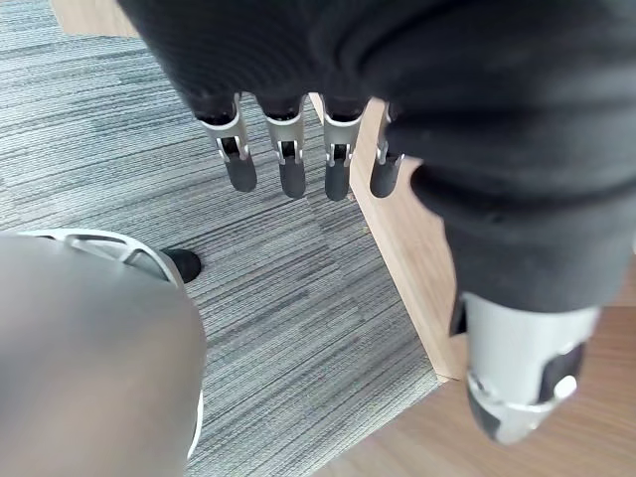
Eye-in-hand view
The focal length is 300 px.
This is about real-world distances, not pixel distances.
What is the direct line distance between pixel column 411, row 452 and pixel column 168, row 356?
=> Around 565mm.
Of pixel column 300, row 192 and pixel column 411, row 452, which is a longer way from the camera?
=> Pixel column 411, row 452.
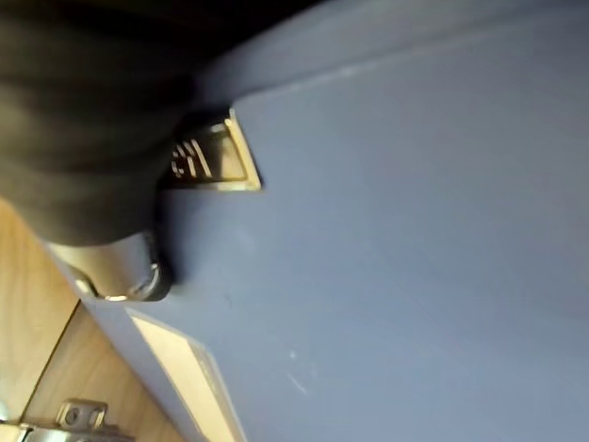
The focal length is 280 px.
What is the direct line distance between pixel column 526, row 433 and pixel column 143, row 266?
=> Around 102mm.
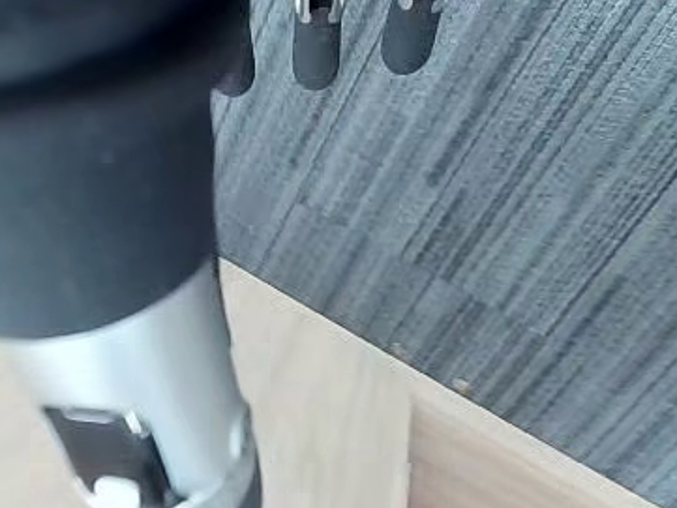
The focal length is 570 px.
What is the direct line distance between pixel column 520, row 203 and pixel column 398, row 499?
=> Around 314mm.
